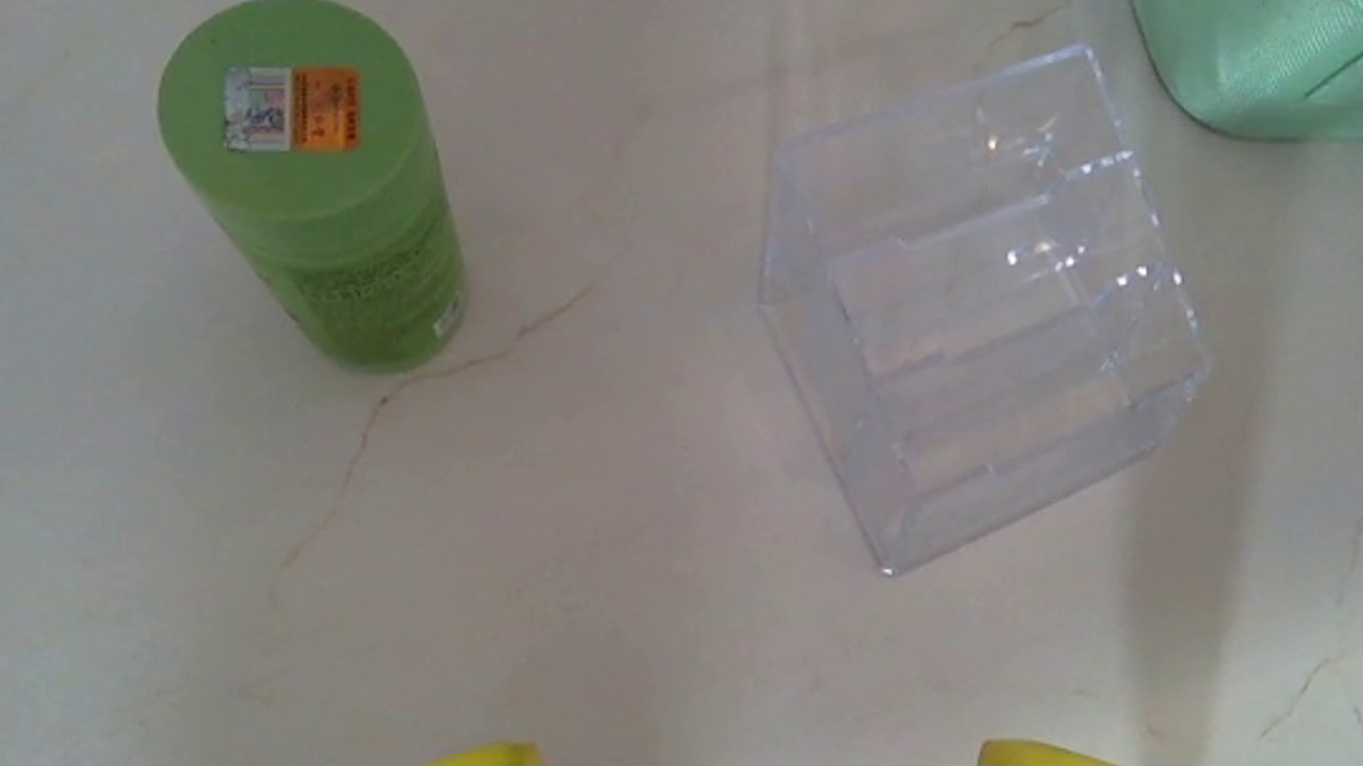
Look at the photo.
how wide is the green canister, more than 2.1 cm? yes
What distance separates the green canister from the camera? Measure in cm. Approximately 19.3 cm.
